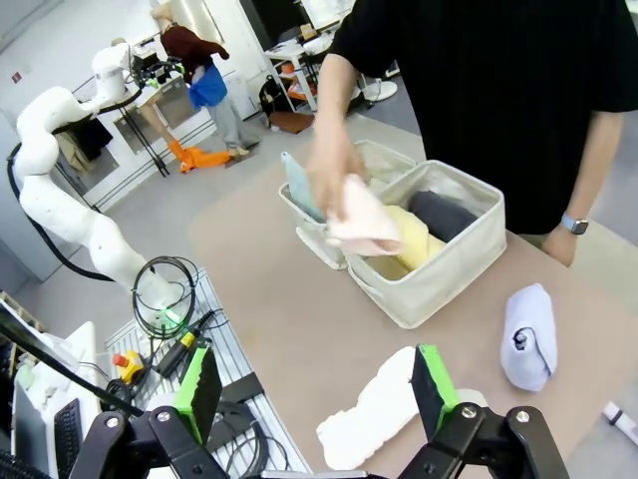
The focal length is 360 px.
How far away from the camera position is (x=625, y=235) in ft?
4.677

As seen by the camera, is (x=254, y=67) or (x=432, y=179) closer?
(x=432, y=179)

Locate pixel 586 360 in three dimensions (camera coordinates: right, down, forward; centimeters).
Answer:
(44.2, 19.0, 46.3)

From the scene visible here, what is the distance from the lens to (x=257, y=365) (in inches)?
27.76

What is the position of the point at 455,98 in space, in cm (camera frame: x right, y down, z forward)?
(26.3, -28.7, 63.1)

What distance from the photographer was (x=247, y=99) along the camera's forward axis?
14.019 ft

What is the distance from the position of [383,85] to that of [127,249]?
3319 mm

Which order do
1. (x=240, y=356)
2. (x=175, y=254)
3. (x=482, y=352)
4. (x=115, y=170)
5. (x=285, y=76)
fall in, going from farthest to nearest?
(x=115, y=170)
(x=285, y=76)
(x=175, y=254)
(x=240, y=356)
(x=482, y=352)

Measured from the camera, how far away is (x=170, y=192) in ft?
11.966

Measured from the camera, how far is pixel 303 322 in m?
0.740

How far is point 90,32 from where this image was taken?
9.815ft

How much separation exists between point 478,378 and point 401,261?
0.284 metres

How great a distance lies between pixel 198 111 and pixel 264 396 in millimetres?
4056

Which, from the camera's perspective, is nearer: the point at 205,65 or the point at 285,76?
the point at 205,65

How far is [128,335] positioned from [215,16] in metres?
3.929

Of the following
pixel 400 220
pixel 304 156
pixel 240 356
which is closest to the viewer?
pixel 400 220

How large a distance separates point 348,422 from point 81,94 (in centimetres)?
445.9

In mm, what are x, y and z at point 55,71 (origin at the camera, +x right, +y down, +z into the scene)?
(-3013, -1991, 2973)

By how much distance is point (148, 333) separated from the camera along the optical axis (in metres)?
1.022

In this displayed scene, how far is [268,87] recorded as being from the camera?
3761 millimetres

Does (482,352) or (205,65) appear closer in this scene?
(482,352)

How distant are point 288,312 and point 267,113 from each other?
348.1 cm

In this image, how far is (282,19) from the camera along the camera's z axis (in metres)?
3.766
